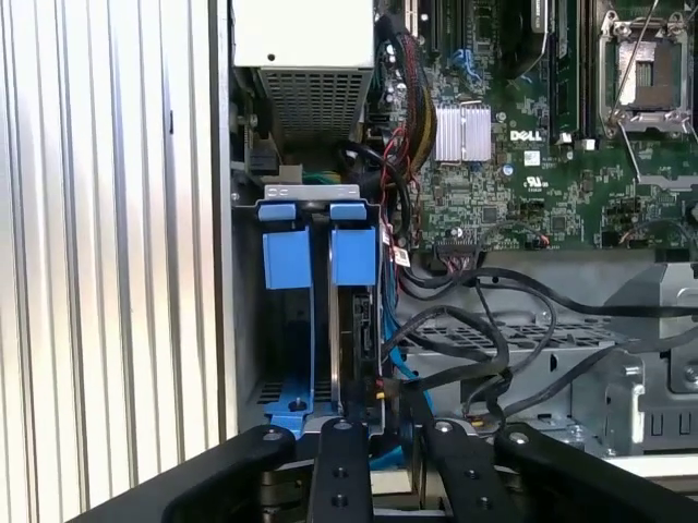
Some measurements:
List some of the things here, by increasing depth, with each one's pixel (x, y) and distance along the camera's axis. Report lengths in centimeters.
blue cable: [395, 458]; 20.0 cm
black cable: [364, 151]; 26.4 cm
black cable: [449, 350]; 26.5 cm
black cable: [495, 381]; 26.6 cm
blue cable: [469, 59]; 32.9 cm
black ram slot: [426, 25]; 33.3 cm
green motherboard: [596, 142]; 33.6 cm
silver heatsink: [464, 131]; 33.7 cm
black ram slot: [460, 25]; 33.7 cm
corrugated metal panel: [108, 363]; 33.8 cm
black ram slot: [552, 62]; 34.0 cm
black ram slot: [588, 46]; 34.0 cm
black cable: [405, 283]; 35.4 cm
black cable: [682, 230]; 35.9 cm

